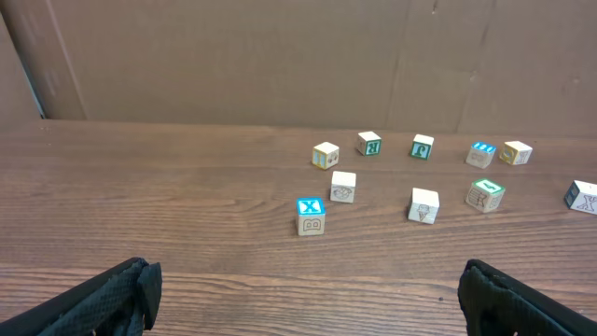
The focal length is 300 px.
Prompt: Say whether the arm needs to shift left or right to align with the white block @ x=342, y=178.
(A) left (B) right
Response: (B)

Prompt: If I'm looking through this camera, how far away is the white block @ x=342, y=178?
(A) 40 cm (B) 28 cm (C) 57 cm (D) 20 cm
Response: (A)

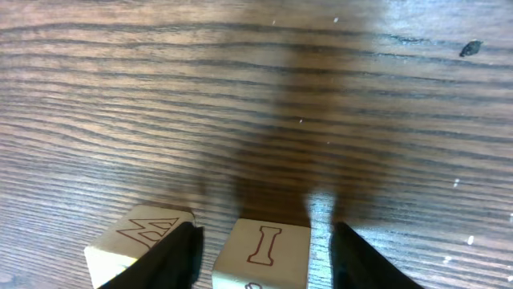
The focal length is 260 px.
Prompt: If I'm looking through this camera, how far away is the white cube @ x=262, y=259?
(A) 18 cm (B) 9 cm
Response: (B)

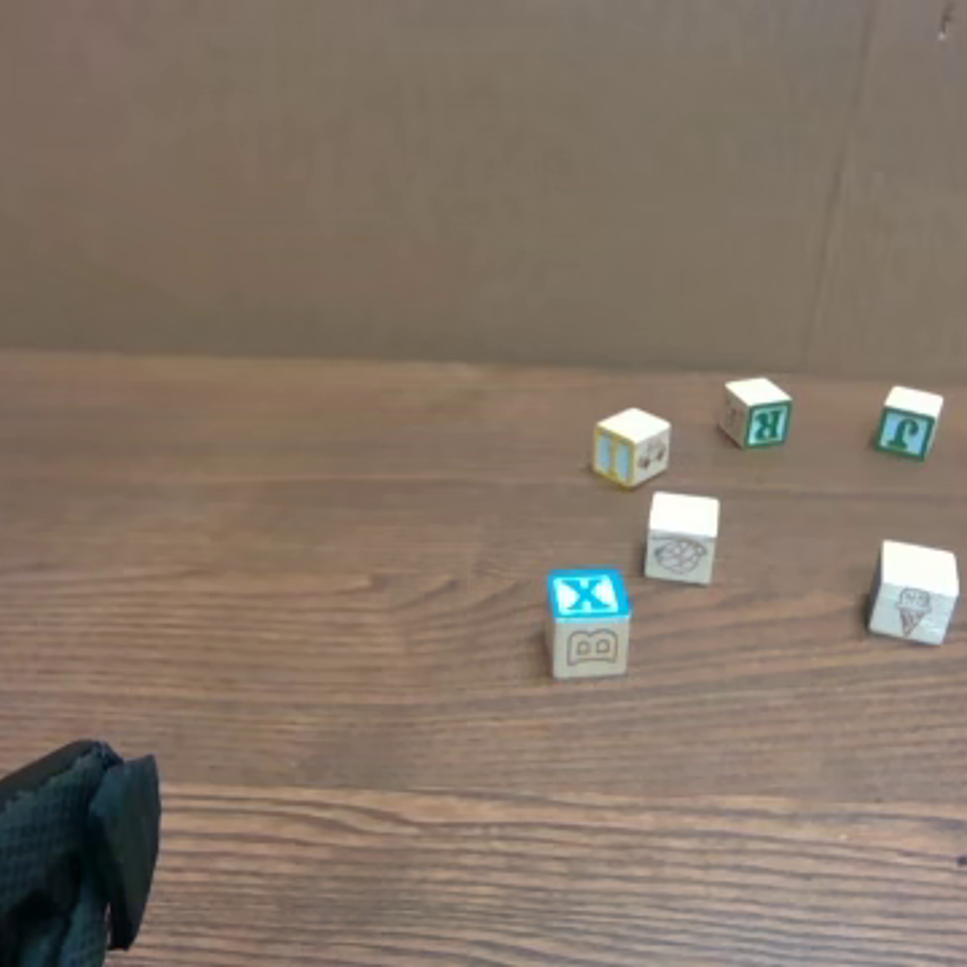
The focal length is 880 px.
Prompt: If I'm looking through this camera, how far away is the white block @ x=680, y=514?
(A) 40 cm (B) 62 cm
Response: (A)

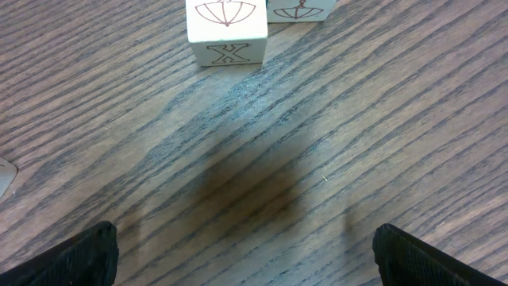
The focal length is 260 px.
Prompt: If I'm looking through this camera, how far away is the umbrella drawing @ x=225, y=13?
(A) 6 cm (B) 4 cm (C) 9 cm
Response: (C)

